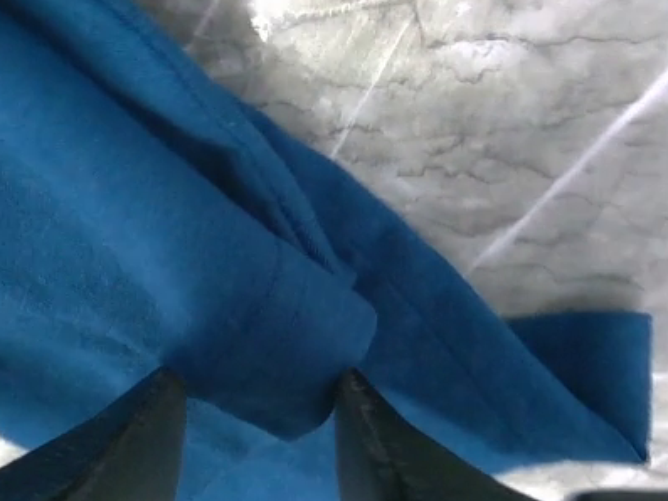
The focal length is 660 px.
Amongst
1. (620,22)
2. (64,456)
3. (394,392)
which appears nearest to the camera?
(64,456)

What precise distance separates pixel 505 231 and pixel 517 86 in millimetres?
31

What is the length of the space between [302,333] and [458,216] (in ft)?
0.134

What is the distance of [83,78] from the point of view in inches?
4.98

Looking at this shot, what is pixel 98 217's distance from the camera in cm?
12.8

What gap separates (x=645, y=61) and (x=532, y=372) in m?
0.063

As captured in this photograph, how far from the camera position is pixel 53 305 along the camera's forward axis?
14.5 cm

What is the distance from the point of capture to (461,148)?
0.133 meters

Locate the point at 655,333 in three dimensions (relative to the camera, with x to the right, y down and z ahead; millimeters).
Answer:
(71, 19, 151)

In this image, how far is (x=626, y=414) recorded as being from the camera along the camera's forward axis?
0.142 m

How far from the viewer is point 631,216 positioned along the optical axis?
13.6cm

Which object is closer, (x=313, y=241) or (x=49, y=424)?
(x=313, y=241)

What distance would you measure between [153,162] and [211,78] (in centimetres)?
2.0

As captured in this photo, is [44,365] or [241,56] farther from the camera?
[44,365]

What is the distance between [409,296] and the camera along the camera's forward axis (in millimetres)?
143

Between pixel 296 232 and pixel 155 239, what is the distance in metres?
0.028

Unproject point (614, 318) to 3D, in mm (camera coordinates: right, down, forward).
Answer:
(60, 15, 145)

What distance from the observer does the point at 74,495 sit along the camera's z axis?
7.3cm

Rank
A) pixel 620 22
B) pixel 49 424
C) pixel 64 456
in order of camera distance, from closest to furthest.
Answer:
1. pixel 64 456
2. pixel 620 22
3. pixel 49 424

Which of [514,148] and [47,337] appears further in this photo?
[47,337]

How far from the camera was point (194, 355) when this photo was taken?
0.133 metres

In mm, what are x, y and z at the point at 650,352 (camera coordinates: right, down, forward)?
(67, 22, 144)
